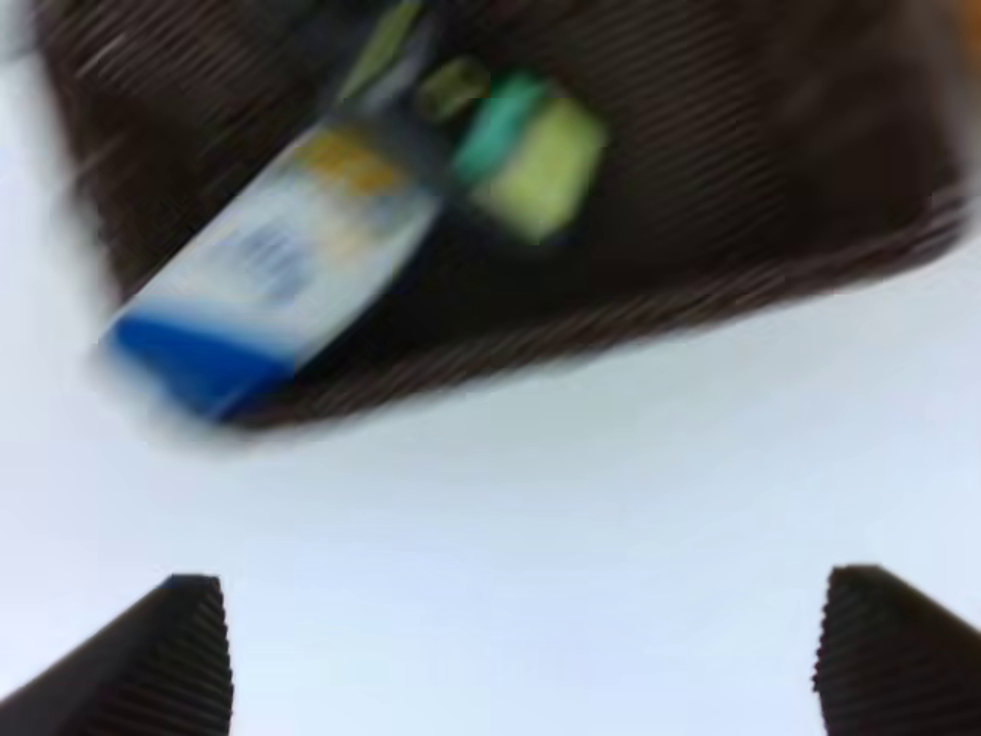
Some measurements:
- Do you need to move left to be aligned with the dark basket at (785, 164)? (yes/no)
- No
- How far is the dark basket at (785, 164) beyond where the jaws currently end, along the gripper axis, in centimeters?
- 29.7 centimeters
